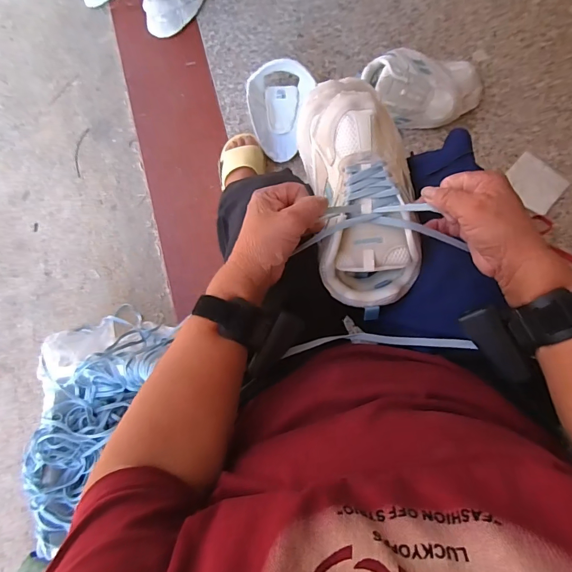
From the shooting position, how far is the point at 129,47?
96.6 centimetres

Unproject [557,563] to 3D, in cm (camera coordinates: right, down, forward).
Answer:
(12.5, 12.8, 17.9)

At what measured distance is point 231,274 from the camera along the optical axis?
340 millimetres

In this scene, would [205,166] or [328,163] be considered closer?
[328,163]

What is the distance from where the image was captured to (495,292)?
0.350 meters

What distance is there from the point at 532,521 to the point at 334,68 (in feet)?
3.194

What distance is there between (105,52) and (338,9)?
59.5cm

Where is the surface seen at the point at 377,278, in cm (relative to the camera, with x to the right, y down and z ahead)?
(10.6, -0.9, 45.2)

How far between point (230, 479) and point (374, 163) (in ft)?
1.071

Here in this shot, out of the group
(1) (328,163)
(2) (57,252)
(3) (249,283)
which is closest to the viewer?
(3) (249,283)

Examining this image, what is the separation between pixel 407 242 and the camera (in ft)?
1.274

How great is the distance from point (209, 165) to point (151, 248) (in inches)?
9.42

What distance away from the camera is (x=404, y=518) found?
217 millimetres

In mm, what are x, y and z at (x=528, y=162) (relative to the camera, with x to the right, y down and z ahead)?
(541, -277, 867)

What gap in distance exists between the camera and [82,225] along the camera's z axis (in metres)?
0.968

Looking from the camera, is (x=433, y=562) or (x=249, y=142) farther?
(x=249, y=142)

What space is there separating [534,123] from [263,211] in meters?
0.832

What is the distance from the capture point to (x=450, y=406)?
0.308 metres

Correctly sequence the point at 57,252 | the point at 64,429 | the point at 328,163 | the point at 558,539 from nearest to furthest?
the point at 558,539
the point at 328,163
the point at 64,429
the point at 57,252

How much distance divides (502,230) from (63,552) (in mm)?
382

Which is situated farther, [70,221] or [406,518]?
[70,221]

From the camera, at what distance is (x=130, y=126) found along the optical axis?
3.155 feet

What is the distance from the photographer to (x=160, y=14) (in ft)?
3.040
